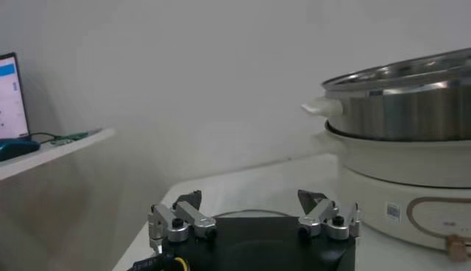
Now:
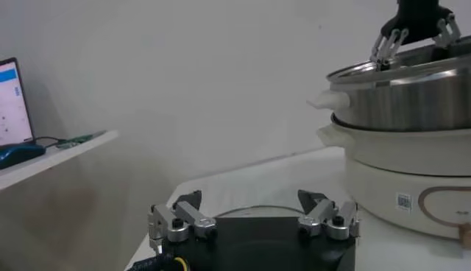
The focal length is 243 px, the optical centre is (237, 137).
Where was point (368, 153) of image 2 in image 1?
[359, 161]
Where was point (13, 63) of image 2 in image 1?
[12, 58]
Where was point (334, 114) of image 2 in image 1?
[328, 121]
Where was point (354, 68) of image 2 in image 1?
[349, 77]
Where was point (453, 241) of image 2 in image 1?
[440, 252]
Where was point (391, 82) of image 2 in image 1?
[384, 91]
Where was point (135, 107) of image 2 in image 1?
[132, 107]
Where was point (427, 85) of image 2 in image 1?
[417, 95]
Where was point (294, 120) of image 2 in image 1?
[291, 125]
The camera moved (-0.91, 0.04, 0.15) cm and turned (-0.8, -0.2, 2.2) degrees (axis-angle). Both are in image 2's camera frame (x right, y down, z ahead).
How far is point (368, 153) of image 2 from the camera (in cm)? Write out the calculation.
Same point in image 1: (359, 161)
Lens distortion: small
With the camera's turn undone = (359, 161) rotated by (0.8, 0.2, -2.2) degrees = (361, 153)
Shift in x = 361 - 368 = -7 px, too small to triangulate
Depth by eye ≈ 33.3 cm
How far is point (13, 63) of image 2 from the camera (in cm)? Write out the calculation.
Same point in image 1: (12, 58)
Lens distortion: small
With the camera's turn undone = (12, 58) rotated by (0.8, 0.2, -2.2) degrees = (10, 63)
Shift in x = 10 - 13 = -3 px, too small to triangulate
Depth by eye ≈ 63.3 cm
